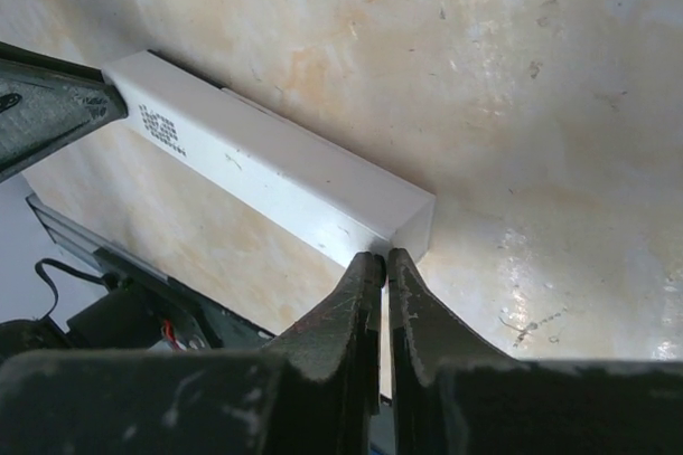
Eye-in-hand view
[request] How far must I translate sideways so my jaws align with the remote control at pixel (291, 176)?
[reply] It comes to 29 millimeters to the left.
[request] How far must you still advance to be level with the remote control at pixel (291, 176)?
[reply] The remote control at pixel (291, 176) is 21 millimeters ahead.
